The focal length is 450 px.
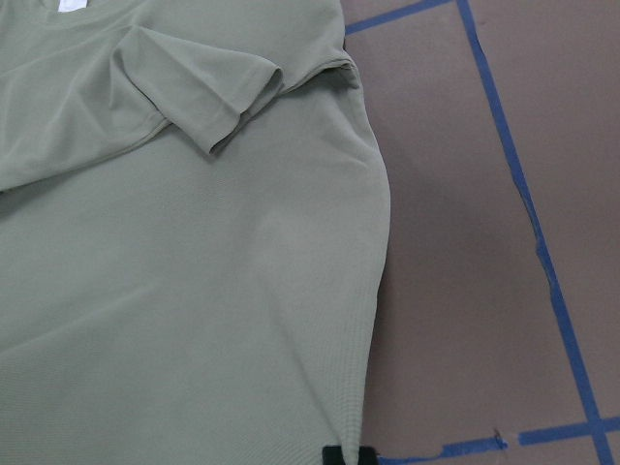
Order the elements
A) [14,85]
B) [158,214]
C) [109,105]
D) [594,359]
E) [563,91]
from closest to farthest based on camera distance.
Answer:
[594,359] < [563,91] < [158,214] < [109,105] < [14,85]

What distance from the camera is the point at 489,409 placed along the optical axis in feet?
1.188

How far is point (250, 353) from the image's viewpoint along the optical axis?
0.399 metres

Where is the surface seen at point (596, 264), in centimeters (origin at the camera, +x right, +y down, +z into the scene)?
(23.3, 2.8, 36.5)

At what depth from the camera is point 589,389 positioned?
350mm

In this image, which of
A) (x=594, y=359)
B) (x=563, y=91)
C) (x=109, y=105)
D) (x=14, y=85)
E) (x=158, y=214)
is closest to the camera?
(x=594, y=359)

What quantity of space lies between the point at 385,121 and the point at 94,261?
1.055 ft

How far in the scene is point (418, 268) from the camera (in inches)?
15.49

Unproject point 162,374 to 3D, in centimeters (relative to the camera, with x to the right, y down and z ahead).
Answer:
(-13.9, 13.4, 41.9)

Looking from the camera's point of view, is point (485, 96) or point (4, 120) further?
point (4, 120)

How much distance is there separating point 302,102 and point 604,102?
0.883ft

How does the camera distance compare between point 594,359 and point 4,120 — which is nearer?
point 594,359

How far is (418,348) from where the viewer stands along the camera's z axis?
38.1 centimetres

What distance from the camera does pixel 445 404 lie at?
369 millimetres

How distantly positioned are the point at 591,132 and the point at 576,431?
0.247m

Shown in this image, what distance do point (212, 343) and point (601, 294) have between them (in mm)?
333

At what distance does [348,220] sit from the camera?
40.8cm

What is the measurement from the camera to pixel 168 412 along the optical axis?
0.407 meters

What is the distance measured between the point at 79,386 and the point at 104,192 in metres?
0.195

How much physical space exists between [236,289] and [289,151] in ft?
0.466

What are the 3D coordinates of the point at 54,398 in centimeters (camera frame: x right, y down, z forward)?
(-25.0, 16.3, 43.5)

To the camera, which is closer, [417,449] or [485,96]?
[417,449]

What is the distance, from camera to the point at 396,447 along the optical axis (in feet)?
1.217
